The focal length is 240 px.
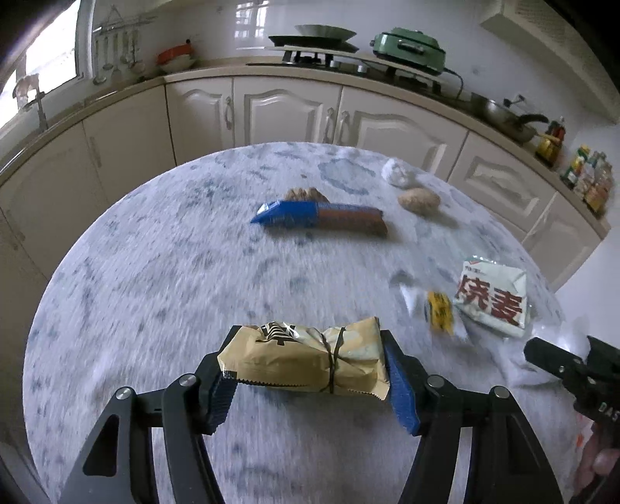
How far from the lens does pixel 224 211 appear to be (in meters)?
0.19

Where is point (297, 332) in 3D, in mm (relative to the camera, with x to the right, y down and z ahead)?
(-5, 26, 99)

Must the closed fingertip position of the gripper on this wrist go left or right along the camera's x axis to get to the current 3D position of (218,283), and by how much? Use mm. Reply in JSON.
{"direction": "left", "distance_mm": 56}

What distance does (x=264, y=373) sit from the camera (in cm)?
8.3

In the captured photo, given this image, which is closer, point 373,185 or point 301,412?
point 301,412

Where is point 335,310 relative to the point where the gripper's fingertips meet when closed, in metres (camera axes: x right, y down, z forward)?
(0.016, -0.011, 0.011)

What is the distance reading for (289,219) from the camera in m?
0.18

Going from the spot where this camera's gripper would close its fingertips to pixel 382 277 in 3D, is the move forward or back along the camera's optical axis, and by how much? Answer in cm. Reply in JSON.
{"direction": "forward", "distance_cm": 3.1}

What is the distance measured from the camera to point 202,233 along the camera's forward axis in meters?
0.17

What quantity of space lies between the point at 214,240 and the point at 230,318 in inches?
2.56

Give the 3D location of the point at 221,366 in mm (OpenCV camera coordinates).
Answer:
(-32, 35, 80)

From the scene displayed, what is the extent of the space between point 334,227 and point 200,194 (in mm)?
127

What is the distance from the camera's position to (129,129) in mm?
667

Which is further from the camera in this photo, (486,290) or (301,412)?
(486,290)

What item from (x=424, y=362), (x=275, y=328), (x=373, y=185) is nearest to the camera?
(x=275, y=328)

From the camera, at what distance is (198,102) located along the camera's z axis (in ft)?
2.44

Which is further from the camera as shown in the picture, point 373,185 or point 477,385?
point 373,185

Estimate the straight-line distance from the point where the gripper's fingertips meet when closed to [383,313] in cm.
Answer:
4.9

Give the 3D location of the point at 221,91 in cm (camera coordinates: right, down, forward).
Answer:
(-32.7, -66.6, 68.9)

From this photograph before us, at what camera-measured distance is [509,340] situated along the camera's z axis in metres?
0.14

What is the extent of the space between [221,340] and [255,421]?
0.05 meters

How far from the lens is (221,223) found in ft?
0.59

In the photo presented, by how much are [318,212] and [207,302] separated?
103 millimetres

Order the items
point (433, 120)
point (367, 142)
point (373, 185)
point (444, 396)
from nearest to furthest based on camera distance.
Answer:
point (444, 396) → point (373, 185) → point (433, 120) → point (367, 142)

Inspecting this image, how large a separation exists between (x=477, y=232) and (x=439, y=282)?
0.11 metres

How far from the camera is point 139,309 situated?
0.12 m

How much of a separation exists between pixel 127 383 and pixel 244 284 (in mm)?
95
